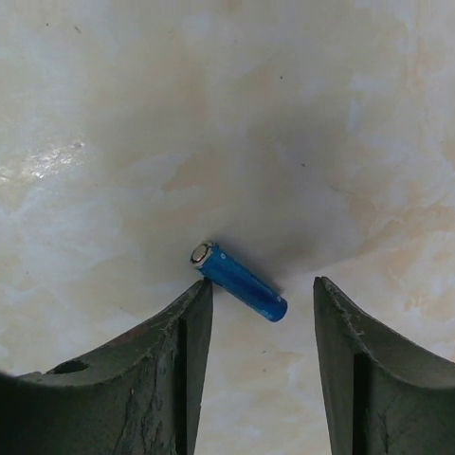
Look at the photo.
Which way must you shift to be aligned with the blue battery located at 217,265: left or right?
left

